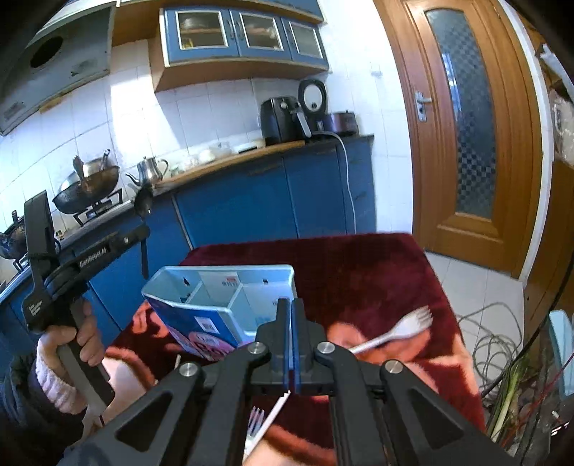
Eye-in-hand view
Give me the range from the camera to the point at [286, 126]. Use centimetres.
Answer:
102.8 cm
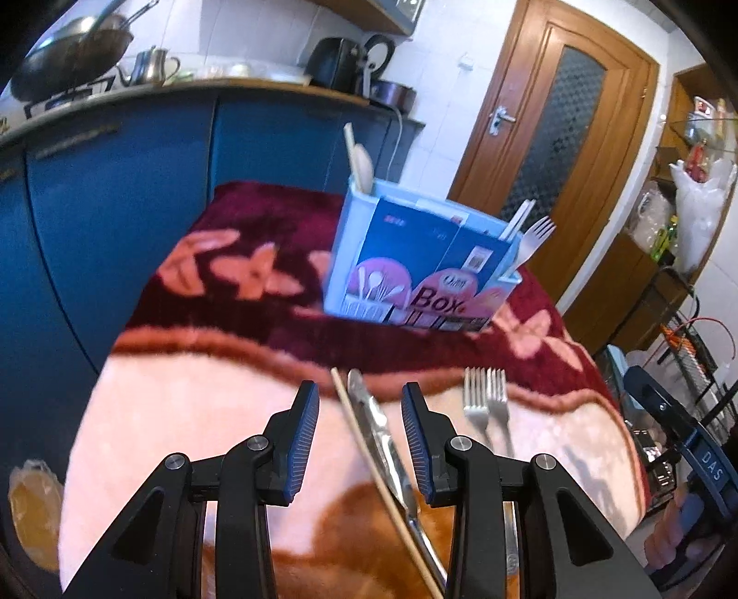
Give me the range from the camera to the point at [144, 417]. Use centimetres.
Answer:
13.8 cm
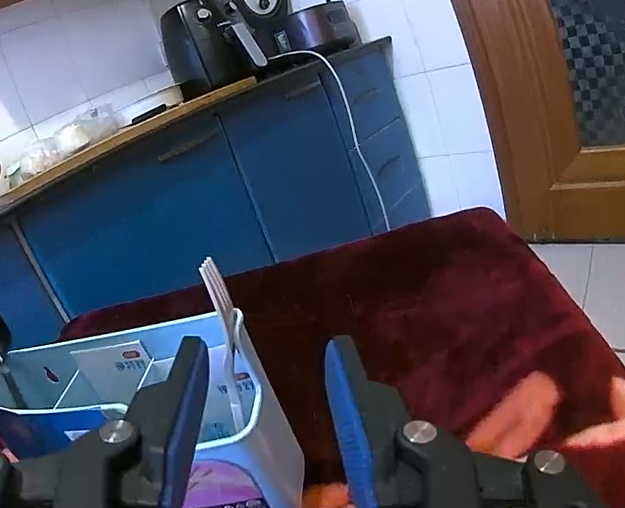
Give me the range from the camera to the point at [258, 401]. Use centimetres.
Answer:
21.2 cm
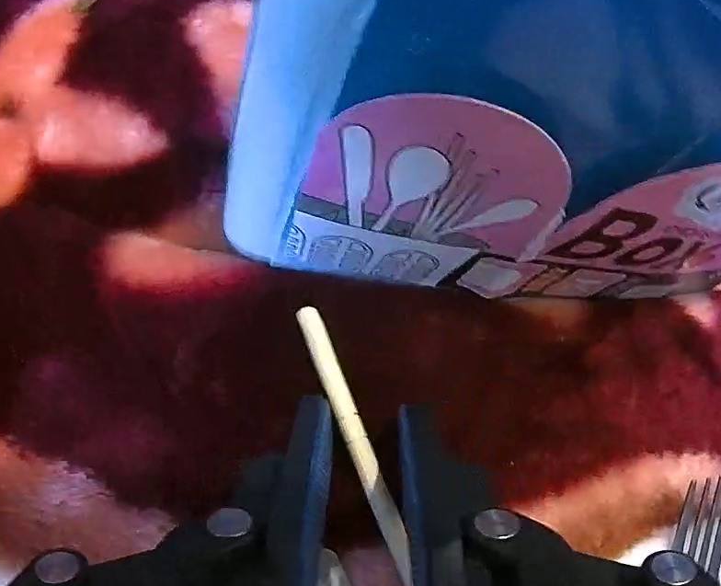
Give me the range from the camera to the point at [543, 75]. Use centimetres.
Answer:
7.8 cm
